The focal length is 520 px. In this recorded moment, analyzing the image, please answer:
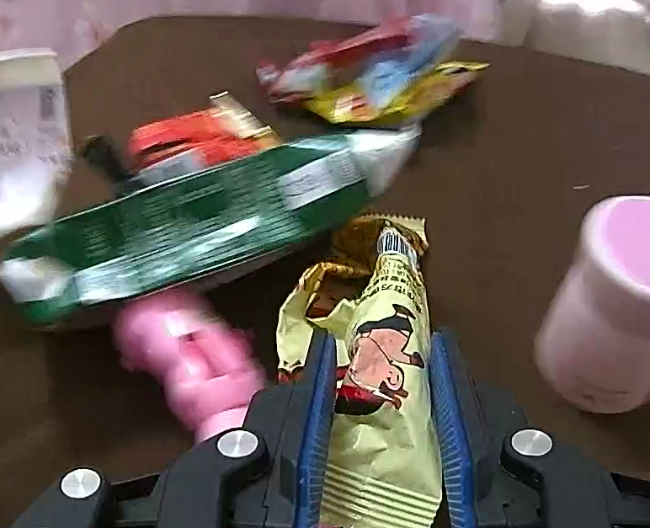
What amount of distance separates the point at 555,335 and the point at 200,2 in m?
0.574

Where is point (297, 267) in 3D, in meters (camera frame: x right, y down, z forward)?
(-0.012, 0.002, 0.228)

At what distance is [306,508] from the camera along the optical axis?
0.240ft

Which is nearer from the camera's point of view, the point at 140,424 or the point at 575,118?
the point at 140,424

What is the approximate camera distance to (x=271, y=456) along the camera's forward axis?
81 millimetres

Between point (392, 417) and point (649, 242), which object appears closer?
point (392, 417)

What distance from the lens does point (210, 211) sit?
183mm

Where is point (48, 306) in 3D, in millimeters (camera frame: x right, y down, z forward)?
(-99, 17, 168)

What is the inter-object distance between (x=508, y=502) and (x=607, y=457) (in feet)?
0.388

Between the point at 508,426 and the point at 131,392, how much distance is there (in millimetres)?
152

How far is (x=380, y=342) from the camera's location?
121 mm

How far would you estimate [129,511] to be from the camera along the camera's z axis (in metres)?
0.073

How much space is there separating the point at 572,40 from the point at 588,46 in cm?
6.2

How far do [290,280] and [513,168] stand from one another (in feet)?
0.469

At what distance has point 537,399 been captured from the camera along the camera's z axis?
0.584 feet

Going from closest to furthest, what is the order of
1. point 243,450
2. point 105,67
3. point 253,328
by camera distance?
point 243,450, point 253,328, point 105,67

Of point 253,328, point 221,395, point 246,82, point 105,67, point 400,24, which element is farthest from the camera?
point 105,67

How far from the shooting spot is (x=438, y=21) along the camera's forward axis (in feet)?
0.942

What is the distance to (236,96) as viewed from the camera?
1.129ft

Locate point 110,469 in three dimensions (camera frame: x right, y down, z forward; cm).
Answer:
(-7.8, 7.5, 16.7)

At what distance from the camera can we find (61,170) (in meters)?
0.215

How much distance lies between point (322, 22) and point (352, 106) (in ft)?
0.593
